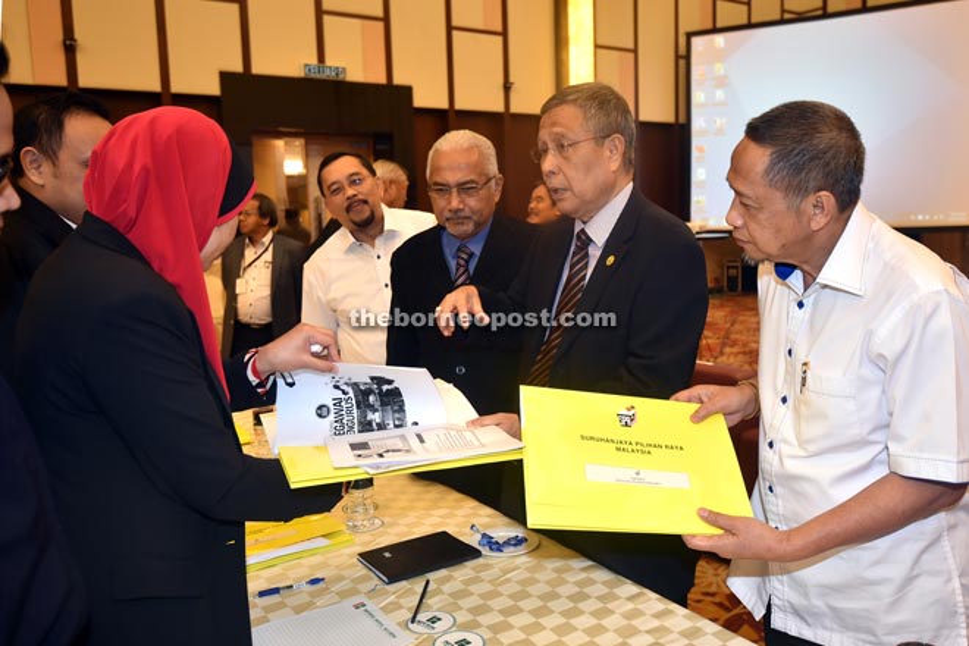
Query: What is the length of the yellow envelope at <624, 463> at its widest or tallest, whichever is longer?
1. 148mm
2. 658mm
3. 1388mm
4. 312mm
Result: 4. 312mm
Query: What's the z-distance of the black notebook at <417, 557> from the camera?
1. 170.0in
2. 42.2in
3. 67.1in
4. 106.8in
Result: 3. 67.1in
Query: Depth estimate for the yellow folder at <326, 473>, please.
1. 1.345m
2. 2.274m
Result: 1. 1.345m
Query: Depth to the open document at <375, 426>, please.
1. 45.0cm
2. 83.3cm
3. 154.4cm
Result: 3. 154.4cm
